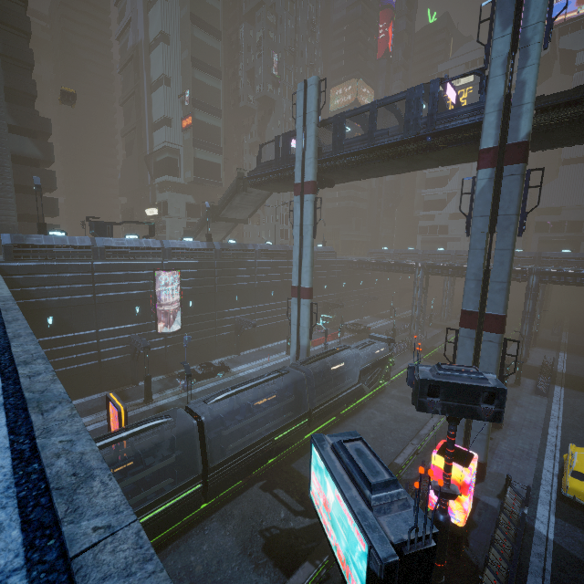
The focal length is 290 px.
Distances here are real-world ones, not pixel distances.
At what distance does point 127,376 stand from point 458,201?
8227cm

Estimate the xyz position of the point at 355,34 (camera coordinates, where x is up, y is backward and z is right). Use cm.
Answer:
(6549, -7419, 1611)

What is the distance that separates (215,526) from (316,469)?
13280 mm

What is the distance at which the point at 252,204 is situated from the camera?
37.5 m

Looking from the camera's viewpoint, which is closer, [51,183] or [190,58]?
[51,183]

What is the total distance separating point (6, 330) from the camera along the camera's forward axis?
177 inches

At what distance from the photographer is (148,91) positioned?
49406mm

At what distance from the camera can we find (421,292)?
45.1m

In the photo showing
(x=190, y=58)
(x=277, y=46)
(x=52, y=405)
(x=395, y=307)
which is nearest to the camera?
(x=52, y=405)

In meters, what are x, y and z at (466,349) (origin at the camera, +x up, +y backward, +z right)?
(-3.40, -17.42, 10.43)

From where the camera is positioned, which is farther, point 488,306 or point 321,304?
point 321,304

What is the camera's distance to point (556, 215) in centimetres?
6325

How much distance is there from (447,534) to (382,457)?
10697mm

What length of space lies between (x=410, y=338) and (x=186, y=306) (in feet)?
112

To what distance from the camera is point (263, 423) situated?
66.5ft

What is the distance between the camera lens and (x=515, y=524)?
14328 mm

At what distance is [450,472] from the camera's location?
1045 centimetres

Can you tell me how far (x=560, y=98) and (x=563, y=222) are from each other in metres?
65.9

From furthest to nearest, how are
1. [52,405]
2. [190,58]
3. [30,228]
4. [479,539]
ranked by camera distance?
[190,58], [30,228], [479,539], [52,405]

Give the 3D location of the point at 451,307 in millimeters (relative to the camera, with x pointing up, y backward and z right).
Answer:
(-3184, -58219, 31747)

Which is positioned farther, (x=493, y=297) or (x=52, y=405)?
(x=493, y=297)

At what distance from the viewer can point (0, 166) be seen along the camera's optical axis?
28141mm

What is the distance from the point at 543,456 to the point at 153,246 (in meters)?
35.8
